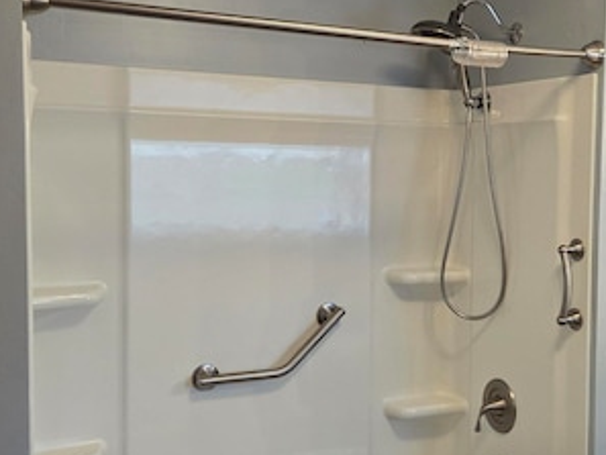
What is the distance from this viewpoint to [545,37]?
2.46 meters

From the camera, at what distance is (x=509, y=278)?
2639mm

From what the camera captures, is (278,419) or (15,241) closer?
(15,241)

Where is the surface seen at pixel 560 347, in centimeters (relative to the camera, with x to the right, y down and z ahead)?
(74, 35, 242)

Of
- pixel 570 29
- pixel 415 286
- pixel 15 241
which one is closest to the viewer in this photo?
pixel 15 241

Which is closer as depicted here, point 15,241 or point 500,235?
point 15,241

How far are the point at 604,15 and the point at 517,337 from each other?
0.99 meters

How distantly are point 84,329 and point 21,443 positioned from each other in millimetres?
762

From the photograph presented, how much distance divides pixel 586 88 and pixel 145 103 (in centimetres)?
120

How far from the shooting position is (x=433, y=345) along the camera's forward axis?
2912mm

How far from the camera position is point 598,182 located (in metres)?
2.27

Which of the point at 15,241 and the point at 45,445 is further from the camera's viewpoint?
the point at 45,445

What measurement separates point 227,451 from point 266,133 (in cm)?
95

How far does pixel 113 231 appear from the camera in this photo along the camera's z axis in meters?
2.46

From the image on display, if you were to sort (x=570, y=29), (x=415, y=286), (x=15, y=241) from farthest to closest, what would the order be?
1. (x=415, y=286)
2. (x=570, y=29)
3. (x=15, y=241)

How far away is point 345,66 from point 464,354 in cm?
102

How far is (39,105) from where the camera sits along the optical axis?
92.6 inches

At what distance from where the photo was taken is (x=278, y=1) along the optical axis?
104 inches

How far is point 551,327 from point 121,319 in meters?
1.22

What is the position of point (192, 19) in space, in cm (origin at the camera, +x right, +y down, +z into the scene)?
(-23, -44, 187)

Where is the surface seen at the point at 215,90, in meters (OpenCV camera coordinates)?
(-0.24, -0.39, 2.52)

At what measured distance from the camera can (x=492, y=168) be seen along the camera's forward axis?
2689 millimetres

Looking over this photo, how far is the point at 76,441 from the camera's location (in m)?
2.47
